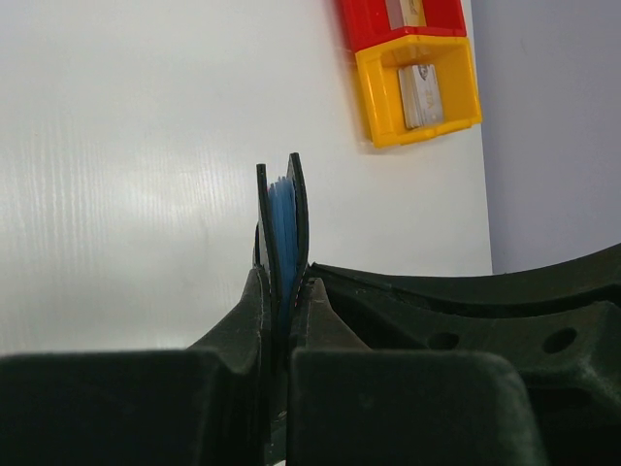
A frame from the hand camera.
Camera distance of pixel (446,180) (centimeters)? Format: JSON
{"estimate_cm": 62.4}

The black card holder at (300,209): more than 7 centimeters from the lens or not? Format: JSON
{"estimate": true}

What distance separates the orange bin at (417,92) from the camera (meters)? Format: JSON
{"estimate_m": 0.537}

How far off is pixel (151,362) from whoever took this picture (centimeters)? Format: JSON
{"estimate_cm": 3.2}

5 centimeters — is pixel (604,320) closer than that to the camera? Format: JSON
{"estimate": false}

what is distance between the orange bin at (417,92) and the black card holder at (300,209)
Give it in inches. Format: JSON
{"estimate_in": 18.6}

